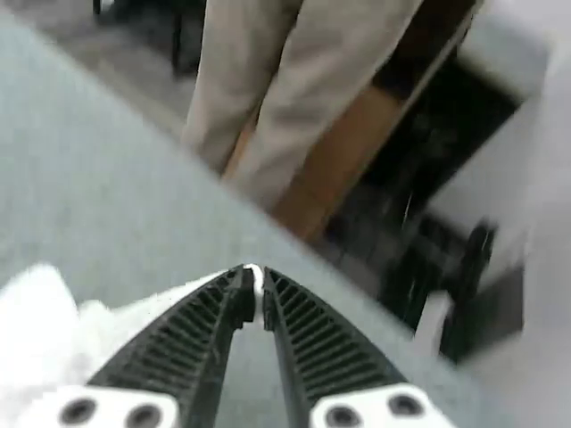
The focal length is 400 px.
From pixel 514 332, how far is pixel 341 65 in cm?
81.2

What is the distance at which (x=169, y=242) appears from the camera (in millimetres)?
441

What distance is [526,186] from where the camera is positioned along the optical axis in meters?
1.305

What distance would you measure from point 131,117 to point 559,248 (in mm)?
1068

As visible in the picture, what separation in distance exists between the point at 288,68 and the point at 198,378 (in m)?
0.667

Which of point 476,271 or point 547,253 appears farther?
point 476,271

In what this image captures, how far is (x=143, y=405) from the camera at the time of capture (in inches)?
2.88

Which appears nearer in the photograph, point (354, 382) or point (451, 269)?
point (354, 382)

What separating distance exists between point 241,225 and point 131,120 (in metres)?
0.202

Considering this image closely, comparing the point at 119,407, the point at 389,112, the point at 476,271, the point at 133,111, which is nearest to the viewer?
the point at 119,407

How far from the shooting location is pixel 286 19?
66.4 cm

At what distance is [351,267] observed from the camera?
1419 millimetres

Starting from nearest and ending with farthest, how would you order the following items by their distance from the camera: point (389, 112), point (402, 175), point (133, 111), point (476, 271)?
point (133, 111) < point (389, 112) < point (476, 271) < point (402, 175)

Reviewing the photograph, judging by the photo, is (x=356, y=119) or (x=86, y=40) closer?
(x=356, y=119)

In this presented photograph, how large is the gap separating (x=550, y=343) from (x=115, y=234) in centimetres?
93.6

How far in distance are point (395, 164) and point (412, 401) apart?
1520 mm

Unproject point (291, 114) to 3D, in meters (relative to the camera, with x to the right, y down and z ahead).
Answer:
(0.020, -0.172, 0.740)

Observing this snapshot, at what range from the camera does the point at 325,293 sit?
18.41 inches

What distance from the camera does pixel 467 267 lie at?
1.353 m

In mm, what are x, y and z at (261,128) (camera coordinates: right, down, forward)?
(-37, -158, 798)

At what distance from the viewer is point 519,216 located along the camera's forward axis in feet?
4.180

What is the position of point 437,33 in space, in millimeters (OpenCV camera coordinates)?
(355, -396, 919)

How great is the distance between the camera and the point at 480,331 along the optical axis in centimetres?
114.6
